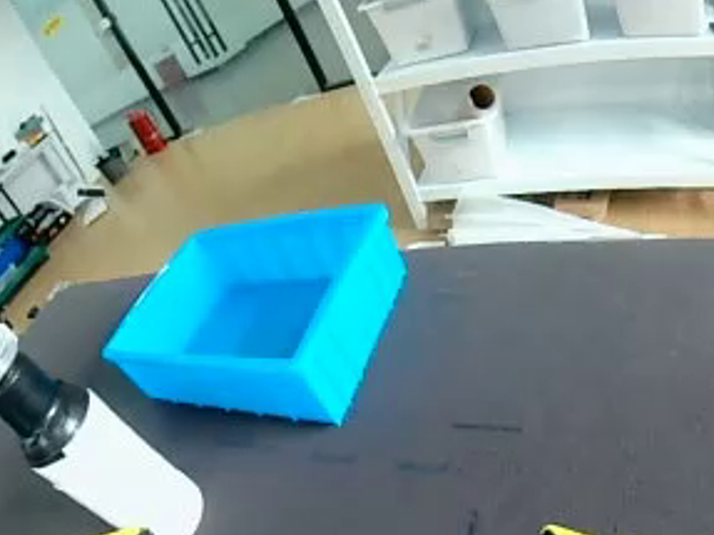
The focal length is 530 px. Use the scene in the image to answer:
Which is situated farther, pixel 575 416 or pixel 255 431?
pixel 255 431

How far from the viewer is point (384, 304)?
413 millimetres

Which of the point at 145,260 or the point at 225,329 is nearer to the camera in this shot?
the point at 225,329

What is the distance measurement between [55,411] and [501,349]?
0.29 metres

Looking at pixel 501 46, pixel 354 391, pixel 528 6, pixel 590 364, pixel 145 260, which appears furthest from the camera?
pixel 145 260

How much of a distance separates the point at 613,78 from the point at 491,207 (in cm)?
68.7

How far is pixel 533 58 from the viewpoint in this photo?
1.25 metres

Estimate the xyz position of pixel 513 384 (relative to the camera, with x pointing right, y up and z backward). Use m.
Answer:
(0.102, -0.074, -0.326)

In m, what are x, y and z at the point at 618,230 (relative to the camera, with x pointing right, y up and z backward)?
(0.756, 0.131, -1.407)

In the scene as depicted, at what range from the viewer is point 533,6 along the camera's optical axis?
1164 mm

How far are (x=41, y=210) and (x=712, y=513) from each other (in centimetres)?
477.7

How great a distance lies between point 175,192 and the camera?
3283mm

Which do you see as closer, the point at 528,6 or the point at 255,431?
the point at 255,431

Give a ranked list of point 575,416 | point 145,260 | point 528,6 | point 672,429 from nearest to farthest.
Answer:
1. point 672,429
2. point 575,416
3. point 528,6
4. point 145,260

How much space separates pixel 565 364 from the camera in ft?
1.05

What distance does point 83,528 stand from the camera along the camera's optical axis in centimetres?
36.8

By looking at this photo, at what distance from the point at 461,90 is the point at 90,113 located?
13.330ft

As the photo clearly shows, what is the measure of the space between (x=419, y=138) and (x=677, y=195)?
2.728 feet

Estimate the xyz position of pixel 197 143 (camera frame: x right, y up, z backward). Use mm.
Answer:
(-1246, 1013, -3971)

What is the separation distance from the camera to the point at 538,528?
246 millimetres

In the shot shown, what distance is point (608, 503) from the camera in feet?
0.79

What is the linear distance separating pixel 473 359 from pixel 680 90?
1.70 metres

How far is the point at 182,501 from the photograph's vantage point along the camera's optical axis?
32.2 cm
